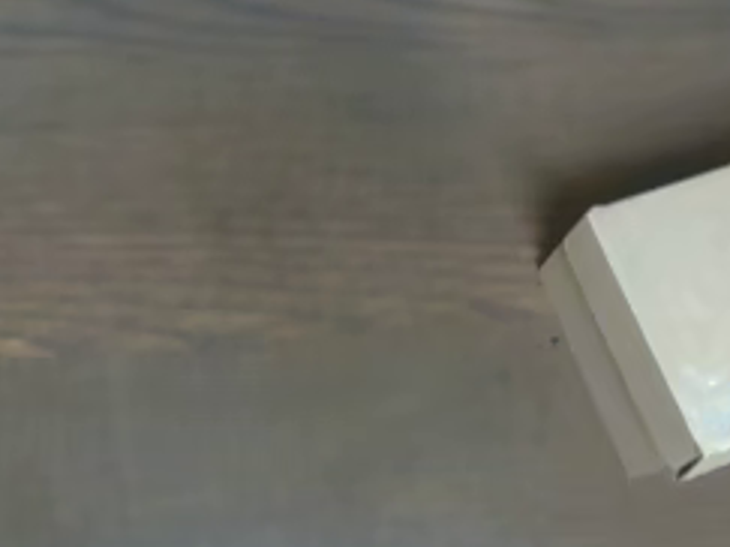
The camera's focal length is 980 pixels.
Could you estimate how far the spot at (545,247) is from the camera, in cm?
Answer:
62 centimeters.
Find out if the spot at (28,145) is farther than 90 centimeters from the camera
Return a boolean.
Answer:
False
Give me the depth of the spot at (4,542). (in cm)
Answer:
53 centimeters.
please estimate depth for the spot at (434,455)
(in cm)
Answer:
57 centimeters.
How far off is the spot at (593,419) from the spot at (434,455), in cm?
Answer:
10 centimeters.
